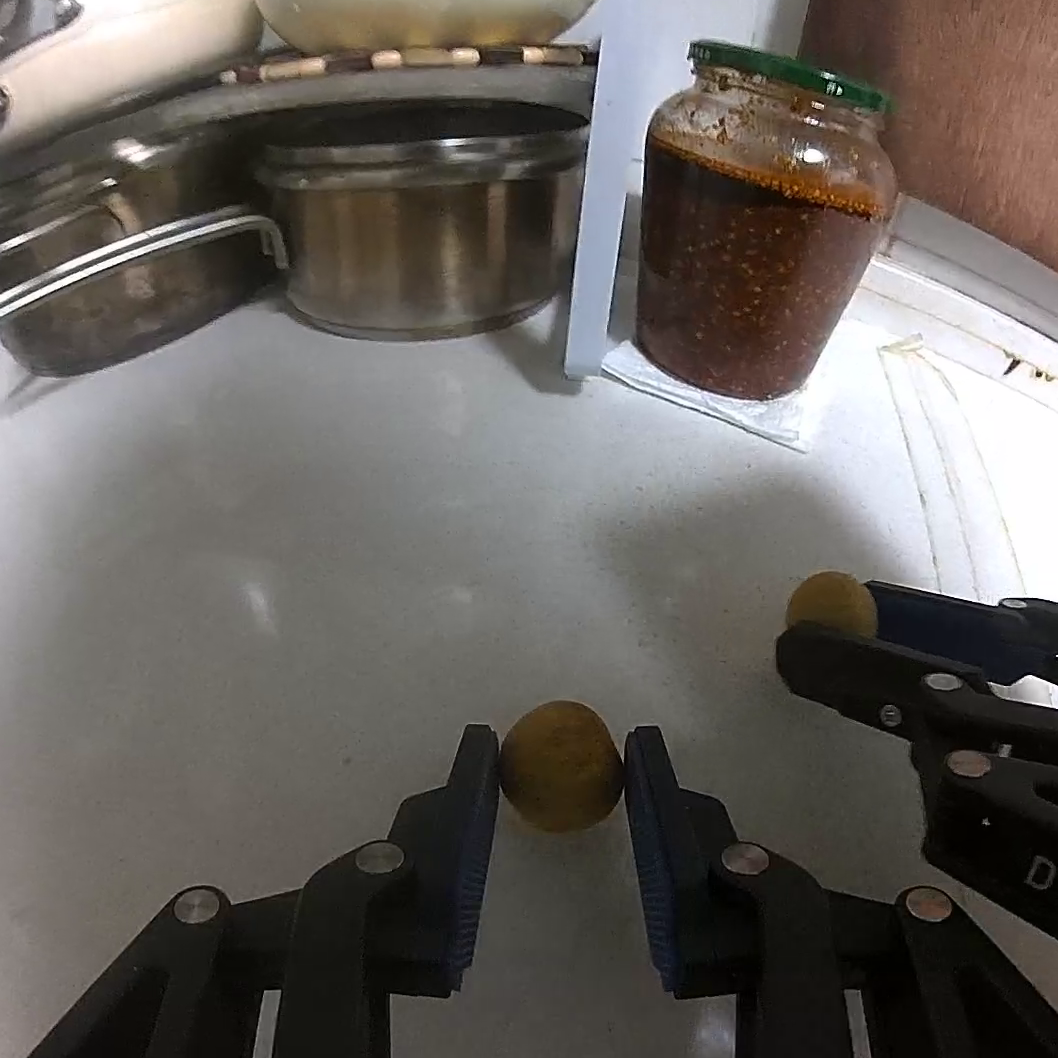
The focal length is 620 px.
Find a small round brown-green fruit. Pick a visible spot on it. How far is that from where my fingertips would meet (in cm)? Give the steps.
Where the fingertips would meet: at (559, 747), depth ≈ 13.1 cm
Small round brown-green fruit: at (559, 755), depth ≈ 11.4 cm
Forward = object depth − fingertip depth = 11.4 − 13.1 = -1.7 cm
Right of the fingertips ≈ 0.0 cm
Down from the fingertips ≈ -0.3 cm
Straight-line distance = √(forward² + right² + down²) = √((-1.7)² + 0.0² + (-0.3)²) = 1.7 cm
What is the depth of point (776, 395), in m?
0.250
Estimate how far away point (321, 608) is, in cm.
16.7
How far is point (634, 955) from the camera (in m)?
0.118
